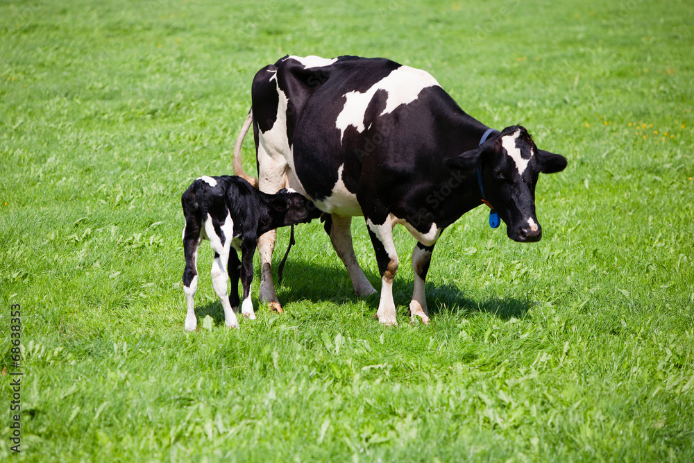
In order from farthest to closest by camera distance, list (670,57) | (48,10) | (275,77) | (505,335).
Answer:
1. (48,10)
2. (670,57)
3. (275,77)
4. (505,335)

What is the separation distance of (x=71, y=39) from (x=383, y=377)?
98.3 ft

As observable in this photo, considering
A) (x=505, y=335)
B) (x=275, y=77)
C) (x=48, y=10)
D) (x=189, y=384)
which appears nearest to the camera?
(x=189, y=384)

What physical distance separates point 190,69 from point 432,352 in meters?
23.0

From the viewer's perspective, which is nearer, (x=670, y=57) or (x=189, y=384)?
(x=189, y=384)

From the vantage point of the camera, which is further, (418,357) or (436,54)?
(436,54)

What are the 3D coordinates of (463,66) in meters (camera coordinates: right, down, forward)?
(3.44, -4.84, 35.50)

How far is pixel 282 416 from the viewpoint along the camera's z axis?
8.45m

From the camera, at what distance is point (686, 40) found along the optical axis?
3959 centimetres

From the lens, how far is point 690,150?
2227 cm

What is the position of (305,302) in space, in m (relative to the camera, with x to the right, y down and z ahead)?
(-0.46, 0.78, 13.35)

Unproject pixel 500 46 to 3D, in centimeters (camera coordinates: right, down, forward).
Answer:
(519, -626, 4078)

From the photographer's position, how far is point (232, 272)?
1242 centimetres

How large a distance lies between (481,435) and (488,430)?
176 mm

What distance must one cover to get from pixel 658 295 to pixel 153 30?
101 ft

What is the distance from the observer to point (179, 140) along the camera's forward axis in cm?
2253

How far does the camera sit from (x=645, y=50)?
37562 mm

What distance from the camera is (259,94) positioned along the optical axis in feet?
46.8

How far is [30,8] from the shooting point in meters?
44.9

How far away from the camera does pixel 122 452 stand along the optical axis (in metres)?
7.68

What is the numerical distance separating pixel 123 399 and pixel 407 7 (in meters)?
44.3

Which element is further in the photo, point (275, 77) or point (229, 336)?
point (275, 77)

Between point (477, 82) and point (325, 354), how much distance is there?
22069mm
